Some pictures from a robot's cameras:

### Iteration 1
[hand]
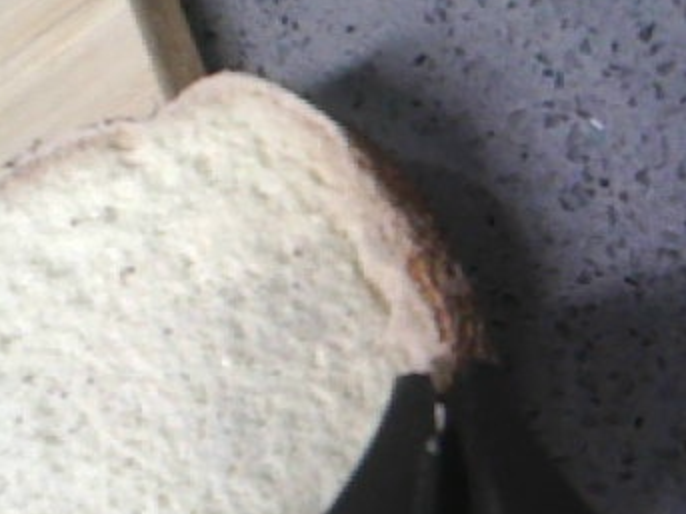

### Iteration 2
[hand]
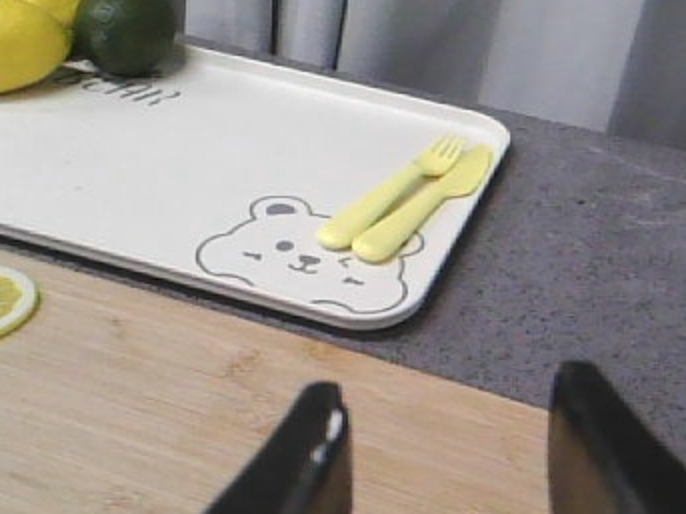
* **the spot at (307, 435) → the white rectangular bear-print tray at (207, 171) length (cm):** 52
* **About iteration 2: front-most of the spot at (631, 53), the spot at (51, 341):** spot at (51, 341)
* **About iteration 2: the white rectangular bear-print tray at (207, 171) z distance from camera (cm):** 61
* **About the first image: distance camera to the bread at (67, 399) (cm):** 15
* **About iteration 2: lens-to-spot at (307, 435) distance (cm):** 10
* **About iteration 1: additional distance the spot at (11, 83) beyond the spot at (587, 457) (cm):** 5
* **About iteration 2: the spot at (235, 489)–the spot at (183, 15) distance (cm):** 78
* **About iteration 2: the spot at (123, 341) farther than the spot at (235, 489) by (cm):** 35
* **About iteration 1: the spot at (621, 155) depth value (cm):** 15
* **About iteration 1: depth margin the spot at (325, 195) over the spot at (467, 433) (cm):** 4
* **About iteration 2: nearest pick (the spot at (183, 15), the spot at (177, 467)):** spot at (177, 467)
